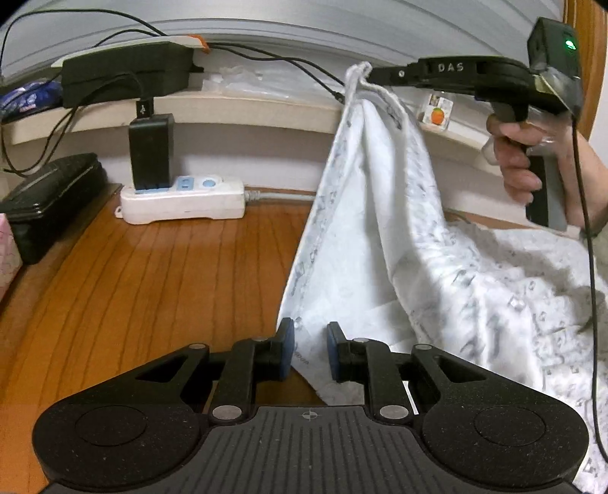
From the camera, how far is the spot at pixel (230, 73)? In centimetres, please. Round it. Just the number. 29
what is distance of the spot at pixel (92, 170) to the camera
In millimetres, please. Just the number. 221
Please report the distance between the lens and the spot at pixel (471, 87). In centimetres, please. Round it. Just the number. 15
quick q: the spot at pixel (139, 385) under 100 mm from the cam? Yep.
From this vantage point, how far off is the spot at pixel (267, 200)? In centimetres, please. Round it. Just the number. 31
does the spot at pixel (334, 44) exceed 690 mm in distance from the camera Nope.
